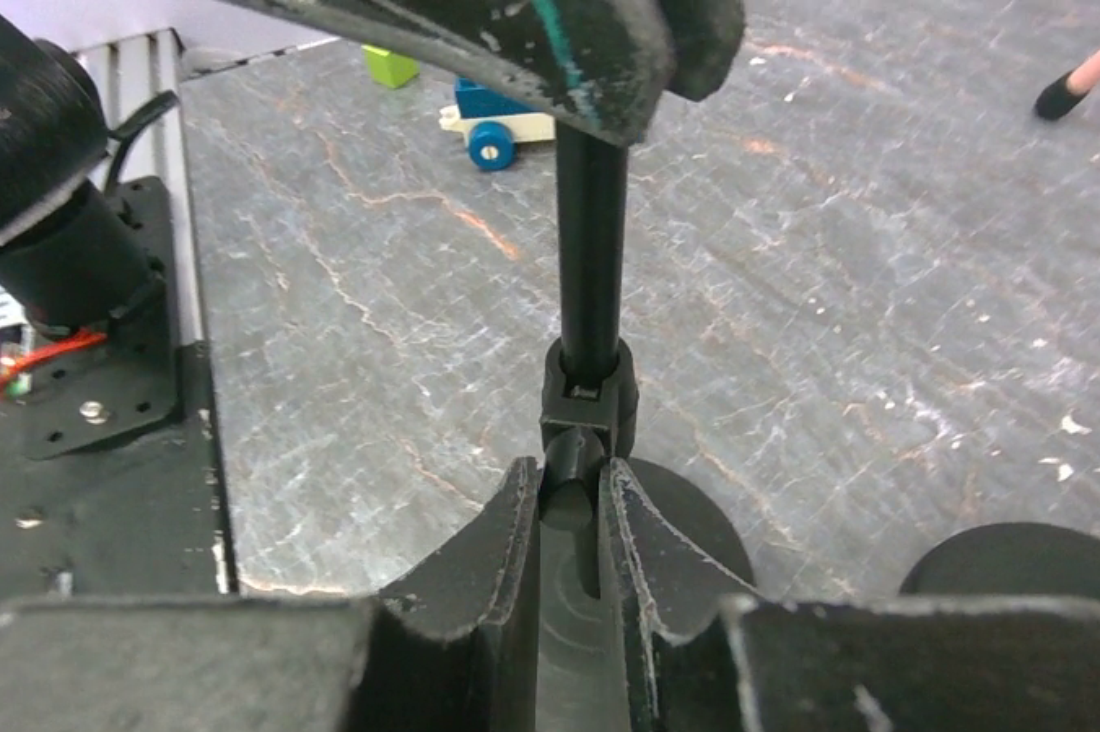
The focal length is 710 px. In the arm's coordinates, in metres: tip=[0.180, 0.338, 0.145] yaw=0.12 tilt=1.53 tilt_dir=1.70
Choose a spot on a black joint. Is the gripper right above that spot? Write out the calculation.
Black joint: pixel (1055, 104)
Where the gripper would land: (571, 471)
Gap right in the picture ≈ 0.276 m
Gap up in the picture ≈ 0.307 m
Picture right, in the arm's axes = (cos(yaw), sin(yaw)) = (cos(0.12), sin(0.12)) = (0.993, 0.120)
Picture up, in the arm's axes = (-sin(yaw), cos(yaw)) = (-0.120, 0.993)
Move = gap right × picture right + gap up × picture up = 0.276 × (0.993, 0.120) + 0.307 × (-0.120, 0.993) = (0.237, 0.338) m
Goal = tip + move = (0.180, 0.338) + (0.237, 0.338) = (0.417, 0.676) m
Length of the move = √(0.237² + 0.338²) = 0.413 m
Lined up (within 0.02 m)? 0.413 ≥ 0.02, so no
